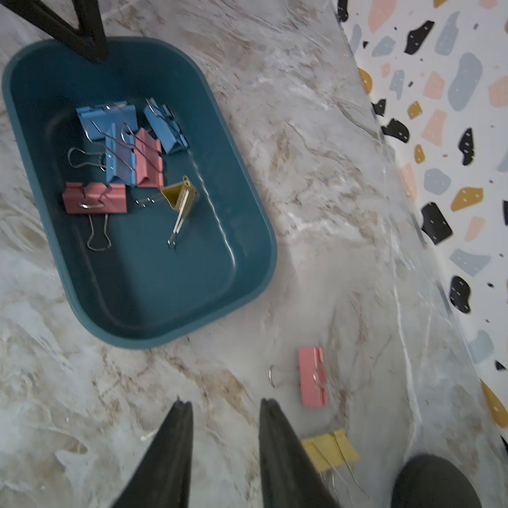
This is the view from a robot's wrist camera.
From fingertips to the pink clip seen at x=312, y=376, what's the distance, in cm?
Around 20.8cm
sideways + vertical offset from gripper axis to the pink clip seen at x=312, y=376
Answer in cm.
Right 8.1cm, down 13.6cm
